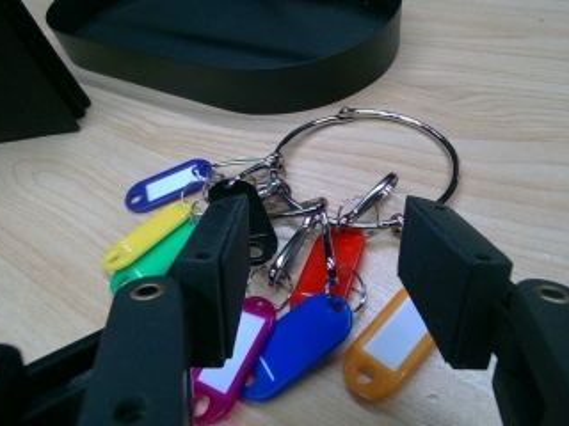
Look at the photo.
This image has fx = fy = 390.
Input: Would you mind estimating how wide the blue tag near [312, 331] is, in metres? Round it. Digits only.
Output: 0.02
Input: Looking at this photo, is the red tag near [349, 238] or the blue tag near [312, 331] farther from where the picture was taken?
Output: red tag
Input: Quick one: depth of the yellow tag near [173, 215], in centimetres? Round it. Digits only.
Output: 18
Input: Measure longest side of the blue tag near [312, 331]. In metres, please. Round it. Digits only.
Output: 0.04
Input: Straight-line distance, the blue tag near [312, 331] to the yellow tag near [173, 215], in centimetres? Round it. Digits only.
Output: 9
